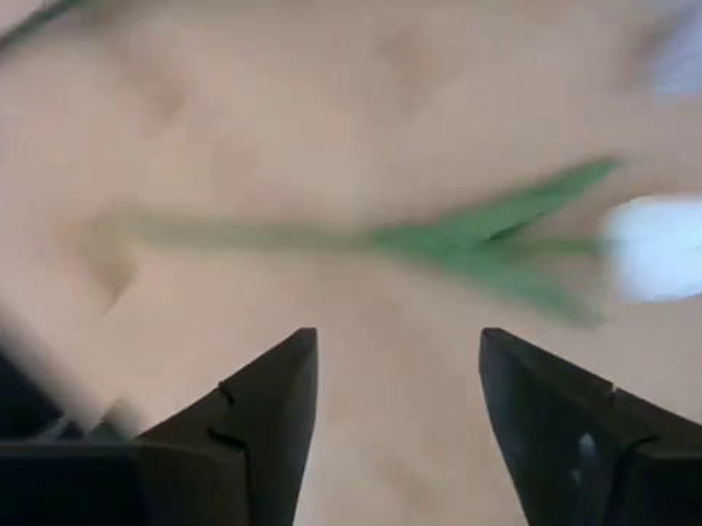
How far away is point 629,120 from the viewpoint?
0.551 ft

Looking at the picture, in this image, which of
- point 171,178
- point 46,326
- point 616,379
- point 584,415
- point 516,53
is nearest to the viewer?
point 584,415

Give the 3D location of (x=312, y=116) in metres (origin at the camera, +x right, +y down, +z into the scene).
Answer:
(-0.016, -0.061, 0.195)

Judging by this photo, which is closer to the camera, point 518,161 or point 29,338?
point 518,161

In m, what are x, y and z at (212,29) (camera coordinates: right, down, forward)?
(-0.058, -0.097, 0.196)

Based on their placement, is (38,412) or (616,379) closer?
(616,379)

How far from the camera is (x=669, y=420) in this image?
62 millimetres

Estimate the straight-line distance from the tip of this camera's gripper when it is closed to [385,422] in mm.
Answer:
130

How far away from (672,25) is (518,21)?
0.161 feet

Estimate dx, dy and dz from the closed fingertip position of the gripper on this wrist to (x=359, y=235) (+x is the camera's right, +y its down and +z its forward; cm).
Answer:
(-0.7, -3.1, 9.5)

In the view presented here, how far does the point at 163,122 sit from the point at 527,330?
0.603 feet

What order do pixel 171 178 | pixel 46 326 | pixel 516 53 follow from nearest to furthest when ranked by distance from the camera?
pixel 516 53 → pixel 171 178 → pixel 46 326

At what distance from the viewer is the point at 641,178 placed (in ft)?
0.563

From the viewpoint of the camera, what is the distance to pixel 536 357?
85 millimetres

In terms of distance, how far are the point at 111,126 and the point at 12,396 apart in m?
0.178

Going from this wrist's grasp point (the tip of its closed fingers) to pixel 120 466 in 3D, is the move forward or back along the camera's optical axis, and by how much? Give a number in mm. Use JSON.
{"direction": "back", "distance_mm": 75}

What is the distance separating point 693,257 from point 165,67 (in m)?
0.219

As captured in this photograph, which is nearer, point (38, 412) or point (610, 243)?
point (610, 243)

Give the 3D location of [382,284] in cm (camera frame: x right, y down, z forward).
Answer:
(1.4, 0.9, 20.7)

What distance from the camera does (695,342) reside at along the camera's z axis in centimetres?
18.2

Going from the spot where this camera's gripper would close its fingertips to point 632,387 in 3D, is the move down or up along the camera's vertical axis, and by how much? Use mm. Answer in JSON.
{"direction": "down", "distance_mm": 32}

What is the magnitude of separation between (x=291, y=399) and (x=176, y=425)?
0.021 m

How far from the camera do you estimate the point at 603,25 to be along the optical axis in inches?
6.35

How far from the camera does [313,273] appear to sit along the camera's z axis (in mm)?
214

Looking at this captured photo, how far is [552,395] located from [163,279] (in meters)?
0.205

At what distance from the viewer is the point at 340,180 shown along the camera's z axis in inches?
7.86

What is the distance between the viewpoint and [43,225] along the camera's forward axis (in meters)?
0.244
